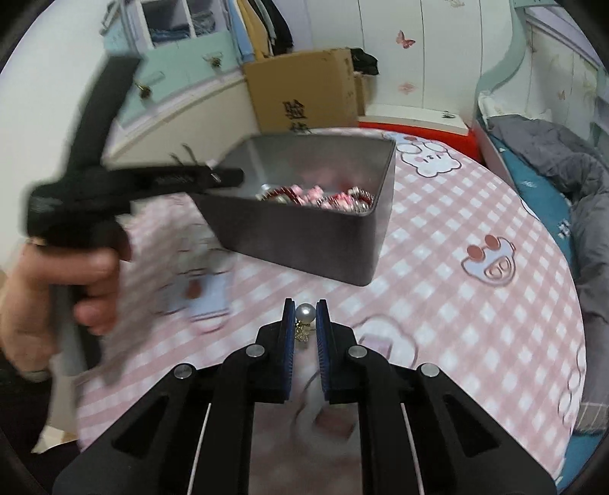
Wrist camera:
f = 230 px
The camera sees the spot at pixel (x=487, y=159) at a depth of 939 millimeters.
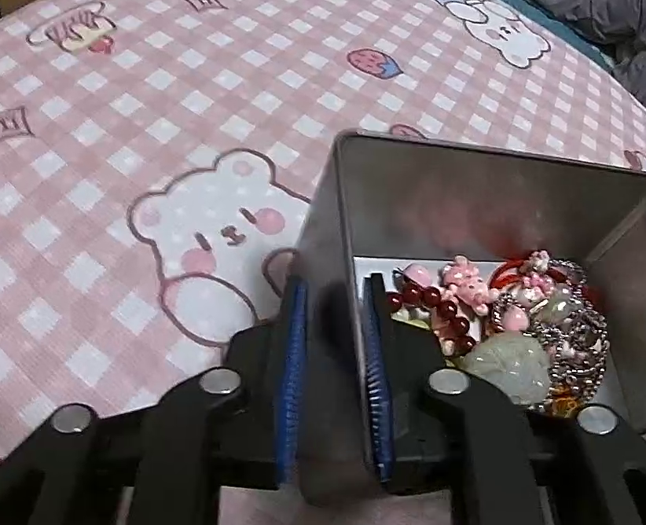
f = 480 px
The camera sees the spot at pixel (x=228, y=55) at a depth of 236 millimeters.
